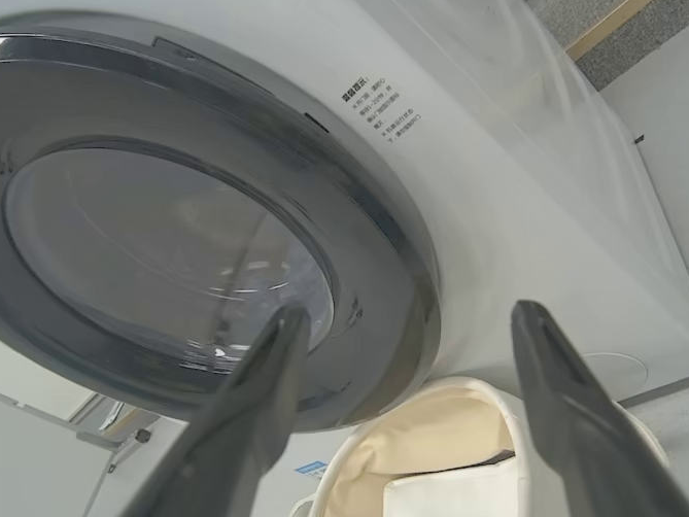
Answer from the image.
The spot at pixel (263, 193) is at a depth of 371mm.
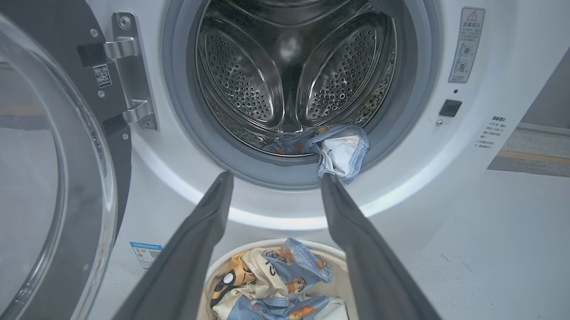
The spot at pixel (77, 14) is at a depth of 176mm.
